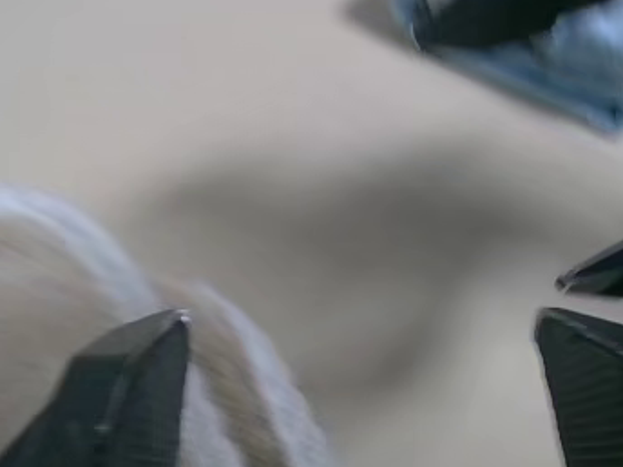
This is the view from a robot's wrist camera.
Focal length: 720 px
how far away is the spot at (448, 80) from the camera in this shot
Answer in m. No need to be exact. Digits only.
0.38
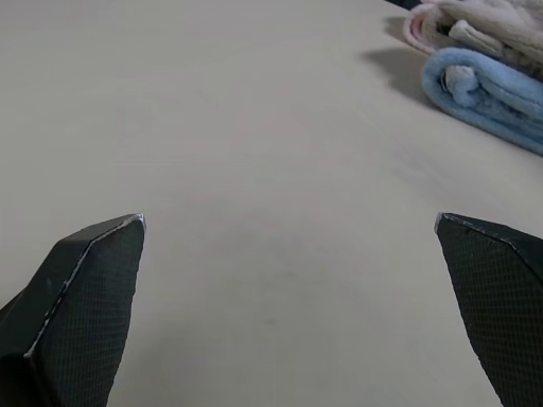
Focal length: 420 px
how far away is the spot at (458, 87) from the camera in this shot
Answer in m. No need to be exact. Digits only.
0.35
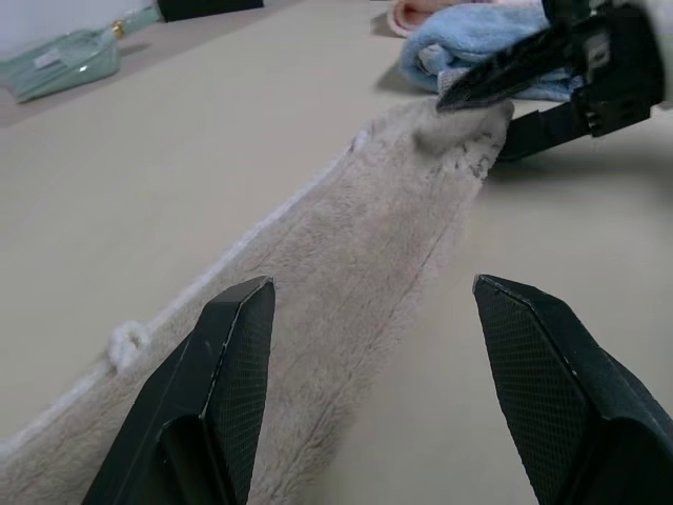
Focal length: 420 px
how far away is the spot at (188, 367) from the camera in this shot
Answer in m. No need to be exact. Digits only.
0.07
